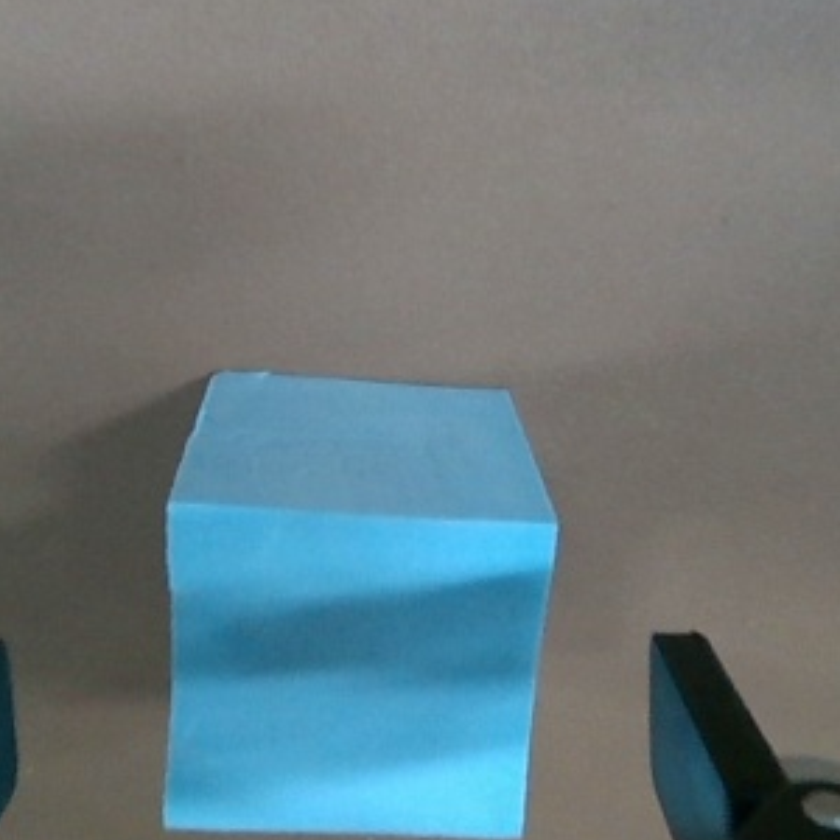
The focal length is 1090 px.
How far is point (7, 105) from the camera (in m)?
0.20
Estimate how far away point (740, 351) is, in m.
0.22
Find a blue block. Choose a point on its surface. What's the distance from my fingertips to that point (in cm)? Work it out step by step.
Where the fingertips would meet: at (333, 656), depth ≈ 16.4 cm
Blue block: at (357, 606), depth ≈ 16.4 cm
Forward = object depth - fingertip depth = 16.4 - 16.4 = 0.0 cm
Right of the fingertips ≈ 0.4 cm
Down from the fingertips ≈ -0.8 cm
Distance = √(forward² + right² + down²) = √(0.0² + 0.4² + (-0.8)²) = 0.9 cm
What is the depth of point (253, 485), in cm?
16.8
